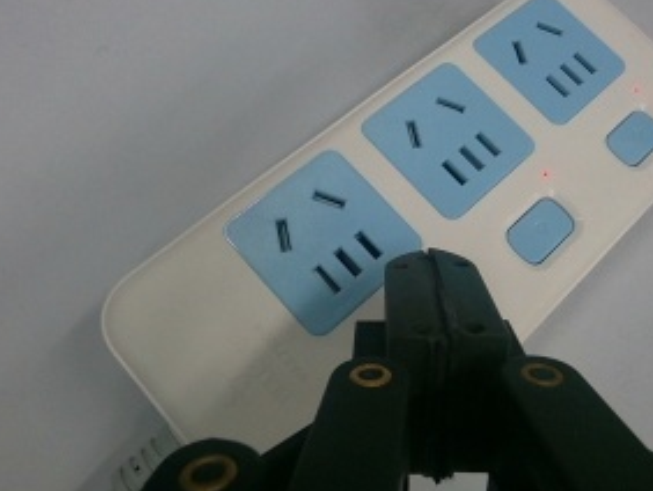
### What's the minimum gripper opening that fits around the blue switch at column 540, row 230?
Somewhere near 1.1 cm.

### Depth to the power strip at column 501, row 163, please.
Roughly 12.8 cm from the viewpoint.

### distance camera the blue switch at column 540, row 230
It's 12.4 cm away.

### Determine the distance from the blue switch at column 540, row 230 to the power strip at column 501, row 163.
Roughly 2.0 cm in a straight line.

